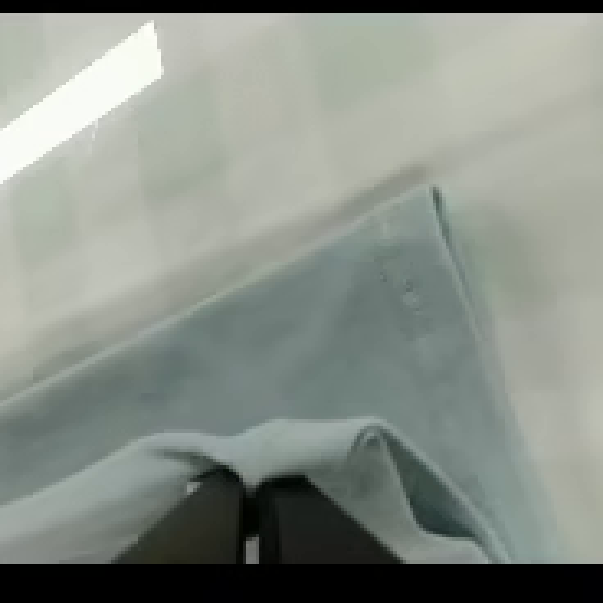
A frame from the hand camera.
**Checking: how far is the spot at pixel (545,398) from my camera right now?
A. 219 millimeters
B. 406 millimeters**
A. 219 millimeters

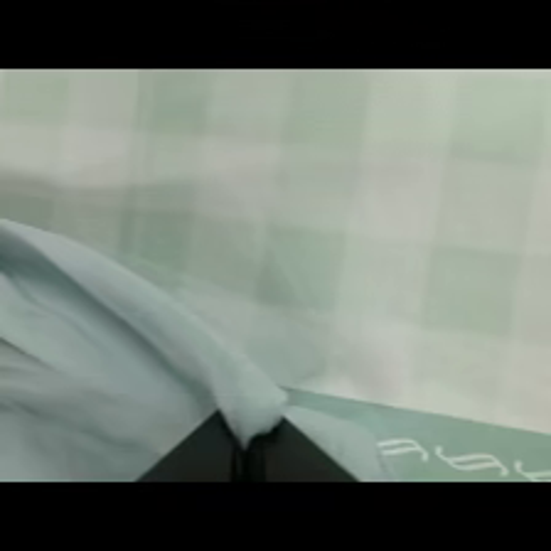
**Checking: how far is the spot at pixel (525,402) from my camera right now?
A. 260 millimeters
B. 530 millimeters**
A. 260 millimeters

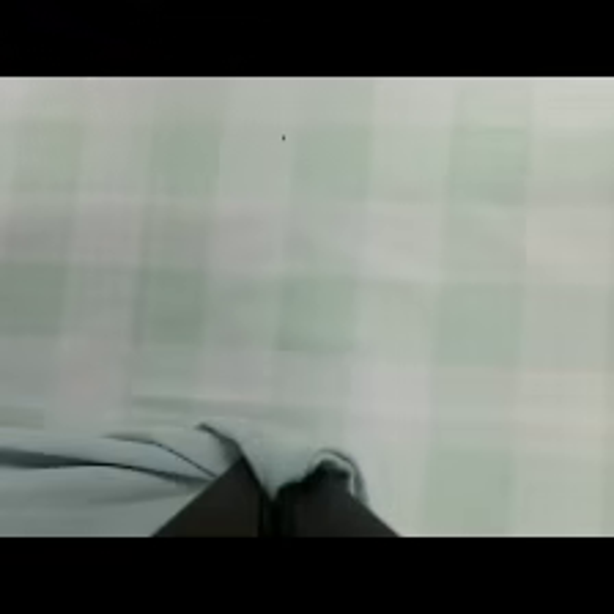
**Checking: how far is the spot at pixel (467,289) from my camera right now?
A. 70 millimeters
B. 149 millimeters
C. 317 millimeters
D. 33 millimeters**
C. 317 millimeters

